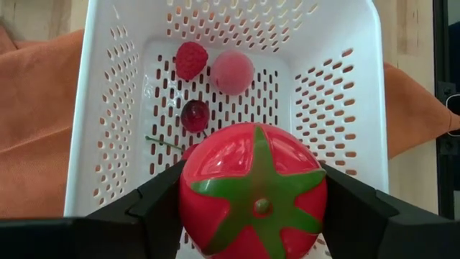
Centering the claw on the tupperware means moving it 0.073 meters to the left and 0.025 meters up.
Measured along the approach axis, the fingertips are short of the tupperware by 0.024 meters.
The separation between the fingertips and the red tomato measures 0.036 meters.
